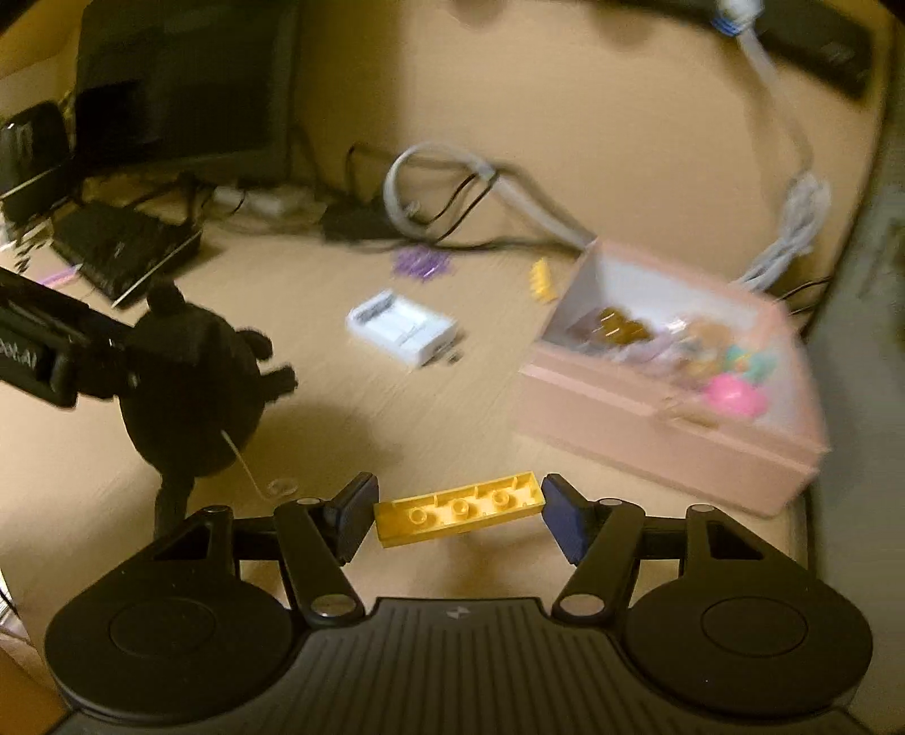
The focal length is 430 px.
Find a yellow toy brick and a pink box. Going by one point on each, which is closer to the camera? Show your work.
Yellow toy brick: at (466, 509), depth ≈ 13.0 cm
Pink box: at (598, 406), depth ≈ 22.7 cm
Comparison: 13.0 < 22.7
Closer: yellow toy brick
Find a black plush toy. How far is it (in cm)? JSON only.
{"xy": [196, 381], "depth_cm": 12.9}
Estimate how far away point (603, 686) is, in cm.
3.8
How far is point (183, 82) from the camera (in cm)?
36.7
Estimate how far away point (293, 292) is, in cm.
37.5
